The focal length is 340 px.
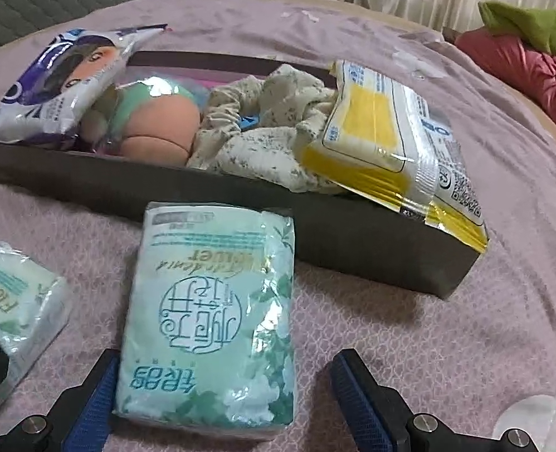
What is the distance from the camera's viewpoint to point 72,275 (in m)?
0.124

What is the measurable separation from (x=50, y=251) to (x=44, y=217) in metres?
0.023

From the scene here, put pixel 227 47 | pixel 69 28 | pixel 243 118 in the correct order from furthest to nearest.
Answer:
pixel 69 28, pixel 227 47, pixel 243 118

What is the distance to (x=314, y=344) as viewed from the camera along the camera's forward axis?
0.395ft

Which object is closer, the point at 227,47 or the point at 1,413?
the point at 1,413

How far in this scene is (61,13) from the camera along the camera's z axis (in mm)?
618

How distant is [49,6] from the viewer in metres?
0.574

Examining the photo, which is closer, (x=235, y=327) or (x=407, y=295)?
(x=235, y=327)

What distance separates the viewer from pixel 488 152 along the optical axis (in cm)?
28.8

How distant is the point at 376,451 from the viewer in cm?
7.2

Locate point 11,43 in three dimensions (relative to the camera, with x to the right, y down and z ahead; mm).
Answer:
(-501, -388, 456)

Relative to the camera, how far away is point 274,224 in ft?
0.400

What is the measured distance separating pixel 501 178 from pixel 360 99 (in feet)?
0.636

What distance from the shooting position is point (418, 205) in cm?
11.4

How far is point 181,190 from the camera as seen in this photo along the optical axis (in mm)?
135

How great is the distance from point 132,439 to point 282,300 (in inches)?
2.60

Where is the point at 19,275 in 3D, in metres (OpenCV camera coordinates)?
(-0.099, 0.017, 0.105)

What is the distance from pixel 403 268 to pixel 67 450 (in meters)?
0.137

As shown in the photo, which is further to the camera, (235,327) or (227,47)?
(227,47)

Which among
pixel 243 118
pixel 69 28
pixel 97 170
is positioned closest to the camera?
pixel 97 170

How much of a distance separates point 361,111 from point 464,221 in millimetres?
60

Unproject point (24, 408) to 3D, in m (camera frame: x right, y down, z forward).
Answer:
(-0.086, 0.061, 0.082)

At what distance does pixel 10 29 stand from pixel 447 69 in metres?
0.886
